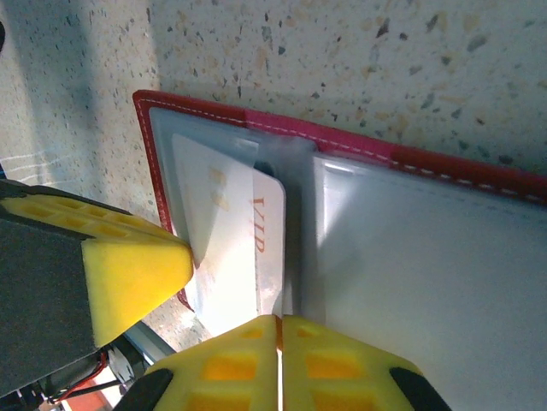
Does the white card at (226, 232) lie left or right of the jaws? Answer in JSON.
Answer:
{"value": "left"}
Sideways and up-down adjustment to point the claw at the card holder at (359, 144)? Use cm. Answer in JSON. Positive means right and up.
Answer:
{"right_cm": 1.7, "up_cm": 5.2}
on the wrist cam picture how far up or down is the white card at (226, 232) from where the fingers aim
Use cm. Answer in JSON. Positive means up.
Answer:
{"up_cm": 1.3}
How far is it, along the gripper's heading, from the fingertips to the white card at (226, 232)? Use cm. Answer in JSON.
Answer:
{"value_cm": 3.3}
